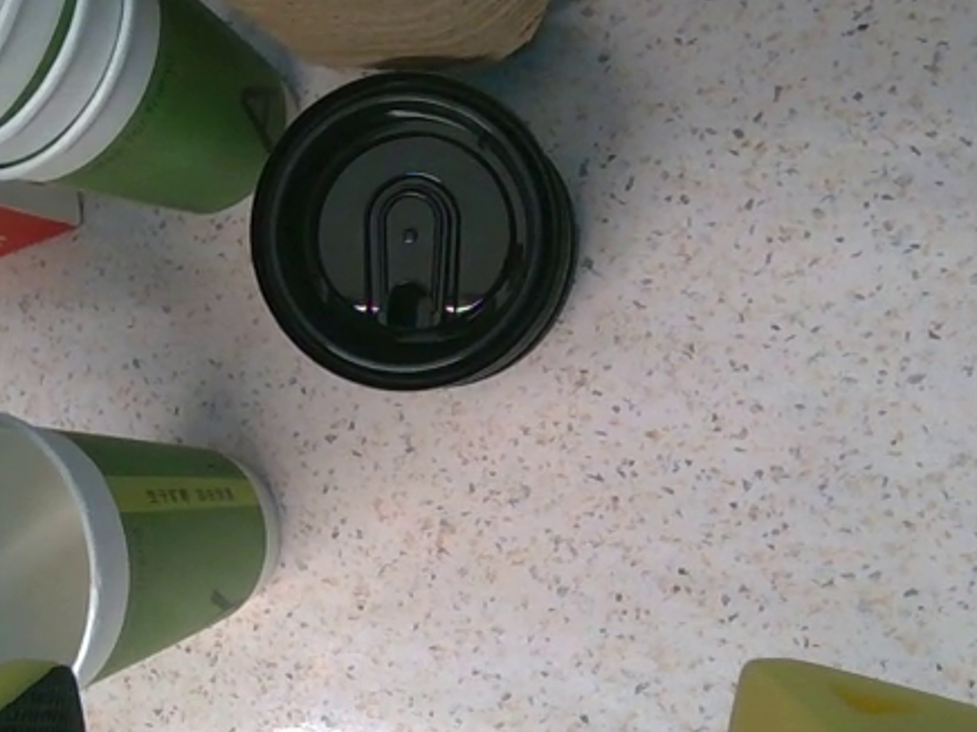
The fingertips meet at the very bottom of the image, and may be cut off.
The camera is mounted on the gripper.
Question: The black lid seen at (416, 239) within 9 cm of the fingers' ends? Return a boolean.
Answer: false

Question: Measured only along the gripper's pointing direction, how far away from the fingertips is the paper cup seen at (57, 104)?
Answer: 167 mm forward.

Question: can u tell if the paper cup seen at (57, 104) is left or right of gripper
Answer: Left, judging by the image.

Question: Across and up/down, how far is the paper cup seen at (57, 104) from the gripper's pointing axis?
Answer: The gripper should go 88 mm left and 35 mm up.

